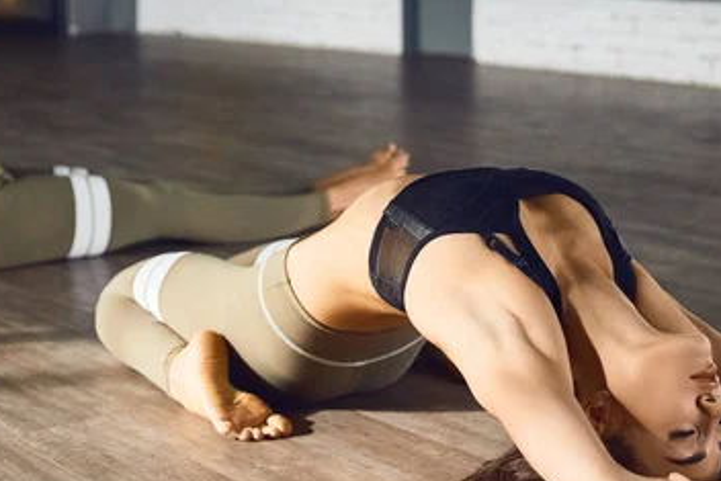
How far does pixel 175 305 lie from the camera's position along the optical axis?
2769 millimetres

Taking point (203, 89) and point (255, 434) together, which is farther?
point (203, 89)

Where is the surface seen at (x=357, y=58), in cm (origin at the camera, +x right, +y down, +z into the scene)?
(-2, -102, 917)

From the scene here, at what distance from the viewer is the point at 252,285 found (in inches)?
101

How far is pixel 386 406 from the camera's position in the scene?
2775 mm

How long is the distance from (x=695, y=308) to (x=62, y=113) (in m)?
3.83

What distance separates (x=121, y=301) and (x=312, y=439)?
515 millimetres

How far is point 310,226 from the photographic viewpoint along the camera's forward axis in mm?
3987

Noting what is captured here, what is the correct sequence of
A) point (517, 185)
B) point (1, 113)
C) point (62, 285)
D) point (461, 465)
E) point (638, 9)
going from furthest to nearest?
point (638, 9)
point (1, 113)
point (62, 285)
point (461, 465)
point (517, 185)

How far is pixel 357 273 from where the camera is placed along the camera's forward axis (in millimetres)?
2251

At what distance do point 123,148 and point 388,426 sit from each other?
3.22m

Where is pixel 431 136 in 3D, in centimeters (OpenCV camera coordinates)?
(26, -38, 598)

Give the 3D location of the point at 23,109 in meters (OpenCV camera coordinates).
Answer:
(-1.43, -0.56, 6.90)

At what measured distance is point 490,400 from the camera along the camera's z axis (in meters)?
1.91

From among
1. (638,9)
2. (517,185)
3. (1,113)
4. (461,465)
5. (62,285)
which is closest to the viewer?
(517,185)

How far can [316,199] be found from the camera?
3947 millimetres

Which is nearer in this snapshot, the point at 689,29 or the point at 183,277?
the point at 183,277

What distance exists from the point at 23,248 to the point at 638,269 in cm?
199

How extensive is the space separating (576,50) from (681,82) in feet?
2.57

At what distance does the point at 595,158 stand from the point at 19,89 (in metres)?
3.30

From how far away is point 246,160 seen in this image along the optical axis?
17.9 feet

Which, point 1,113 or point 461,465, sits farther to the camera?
point 1,113

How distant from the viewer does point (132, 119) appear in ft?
21.2
